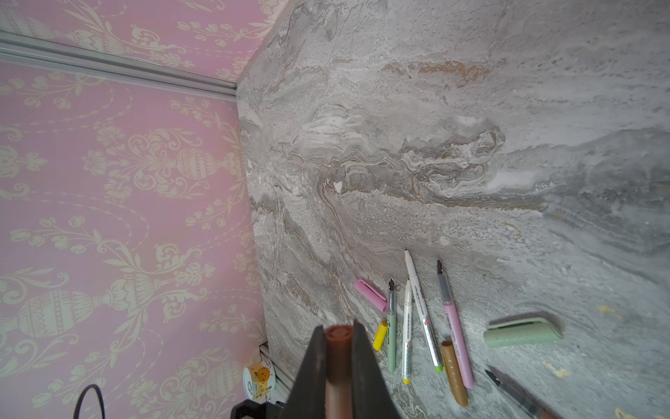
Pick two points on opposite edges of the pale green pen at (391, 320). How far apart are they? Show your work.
True span ≈ 12.3 cm
Edge pixels: (391, 278), (391, 372)
Apparent span = 372 − 278 = 94 px
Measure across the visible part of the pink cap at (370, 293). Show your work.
True span ≈ 5.5 cm
Edge pixels: (356, 281), (387, 308)
Apparent span = √((387 − 356)² + (308 − 281)²) = 41 px
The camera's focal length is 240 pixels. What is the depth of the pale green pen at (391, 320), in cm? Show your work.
Depth = focal length × true span / apparent span = 240 × 12.3 / 94 = 31.4 cm
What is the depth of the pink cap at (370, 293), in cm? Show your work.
Depth = focal length × true span / apparent span = 240 × 5.5 / 41 = 32.2 cm
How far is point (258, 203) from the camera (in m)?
0.620
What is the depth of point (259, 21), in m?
0.499
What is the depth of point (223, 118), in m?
0.702
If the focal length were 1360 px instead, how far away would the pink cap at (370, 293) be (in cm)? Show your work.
Depth = focal length × true span / apparent span = 1360 × 5.5 / 41 = 182.4 cm
